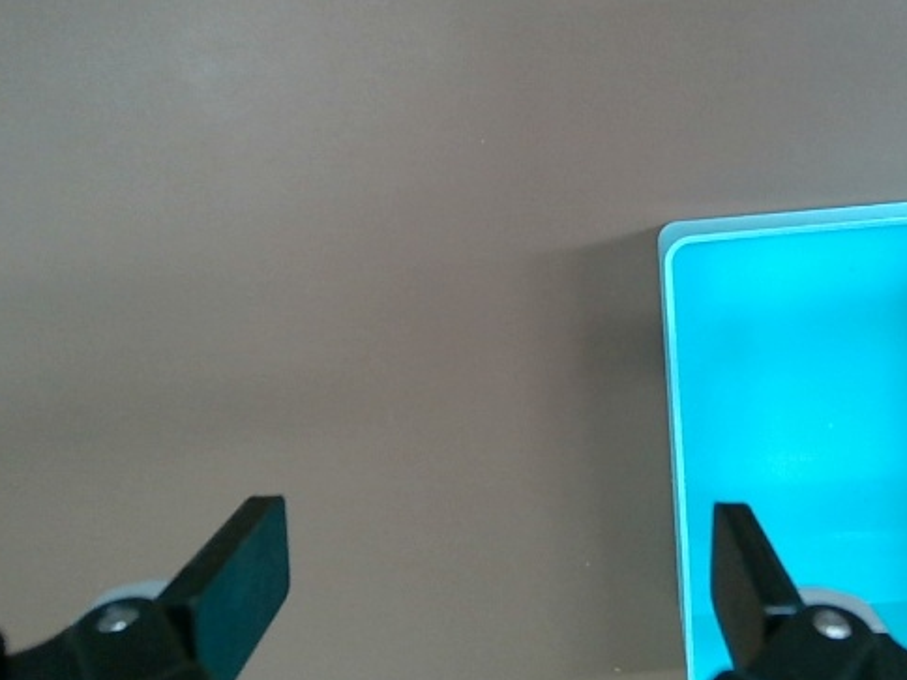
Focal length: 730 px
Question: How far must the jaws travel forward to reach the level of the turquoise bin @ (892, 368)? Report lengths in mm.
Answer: 332 millimetres

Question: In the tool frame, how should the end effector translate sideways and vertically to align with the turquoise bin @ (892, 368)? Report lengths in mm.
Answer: right: 250 millimetres and down: 59 millimetres

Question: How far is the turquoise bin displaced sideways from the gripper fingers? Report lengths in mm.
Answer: right: 250 millimetres

